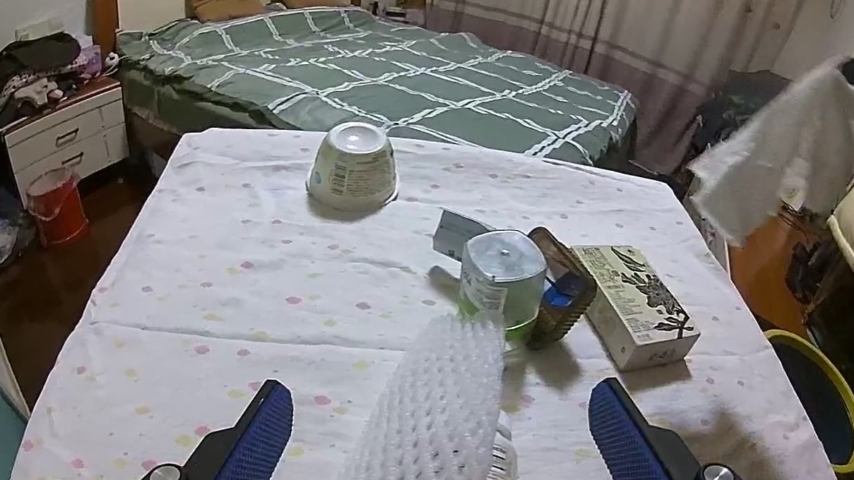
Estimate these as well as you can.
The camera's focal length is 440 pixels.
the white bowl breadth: 82 mm
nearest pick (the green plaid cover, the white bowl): the white bowl
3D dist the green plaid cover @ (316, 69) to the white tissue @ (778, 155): 1543 mm
